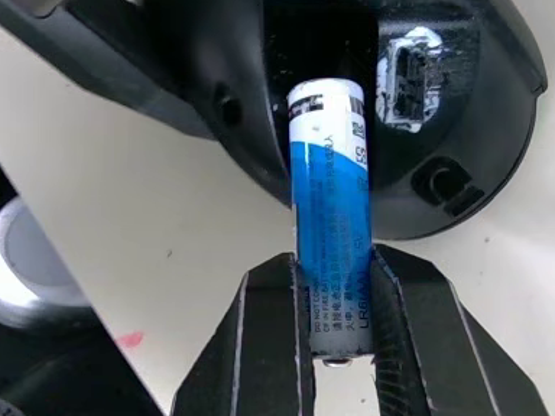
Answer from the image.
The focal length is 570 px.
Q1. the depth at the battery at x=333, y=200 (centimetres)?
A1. about 9.5 cm

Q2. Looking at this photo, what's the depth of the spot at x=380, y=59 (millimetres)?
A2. about 97 mm

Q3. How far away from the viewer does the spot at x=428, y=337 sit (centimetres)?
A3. about 6.9 cm

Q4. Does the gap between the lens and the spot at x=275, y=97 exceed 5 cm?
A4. yep

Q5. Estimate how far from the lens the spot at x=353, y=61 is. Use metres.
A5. about 0.100 m

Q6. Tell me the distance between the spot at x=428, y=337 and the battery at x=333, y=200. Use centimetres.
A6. about 3.3 cm

